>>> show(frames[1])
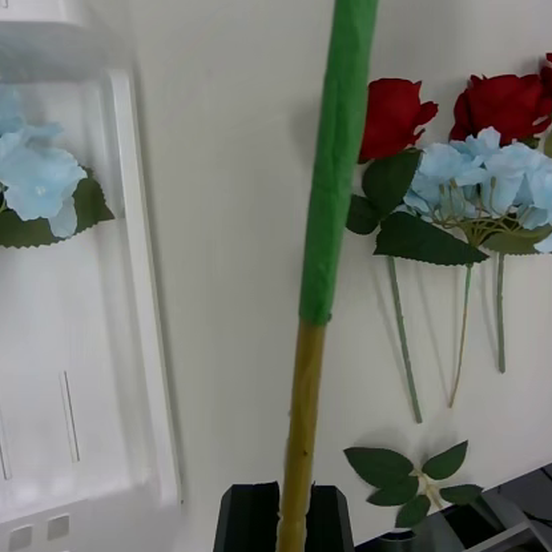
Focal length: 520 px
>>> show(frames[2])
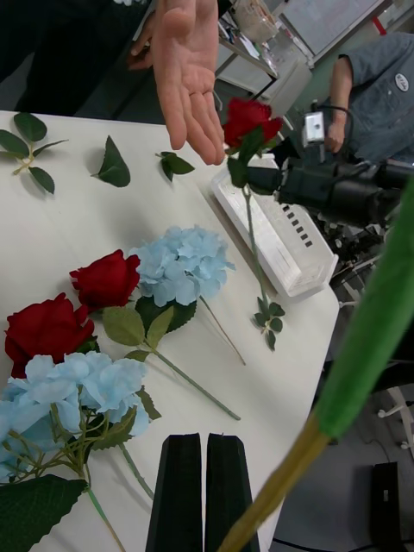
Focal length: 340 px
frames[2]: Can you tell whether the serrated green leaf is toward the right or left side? left
